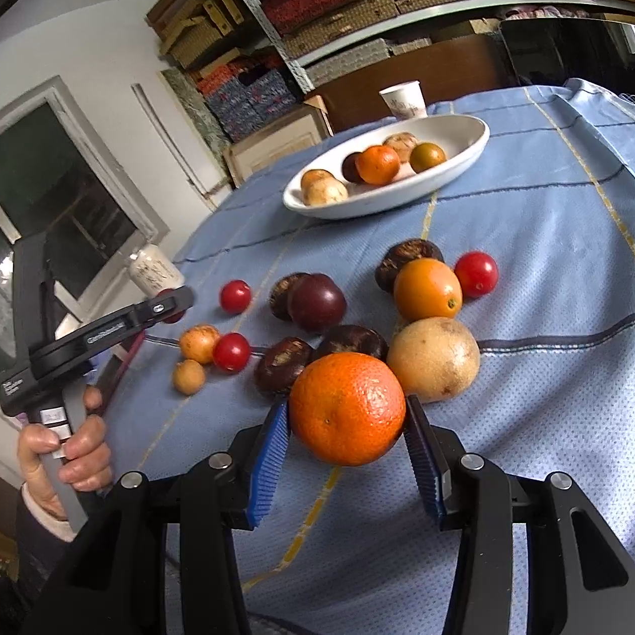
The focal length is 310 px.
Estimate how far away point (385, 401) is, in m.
0.106
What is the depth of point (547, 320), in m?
0.138
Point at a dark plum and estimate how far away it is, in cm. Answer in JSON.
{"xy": [317, 294], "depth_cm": 19.1}
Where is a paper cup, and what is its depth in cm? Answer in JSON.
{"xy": [404, 98], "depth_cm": 41.0}
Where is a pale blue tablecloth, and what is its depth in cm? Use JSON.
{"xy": [571, 244], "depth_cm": 15.9}
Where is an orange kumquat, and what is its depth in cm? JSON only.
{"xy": [427, 288], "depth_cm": 15.0}
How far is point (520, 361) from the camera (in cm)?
13.2
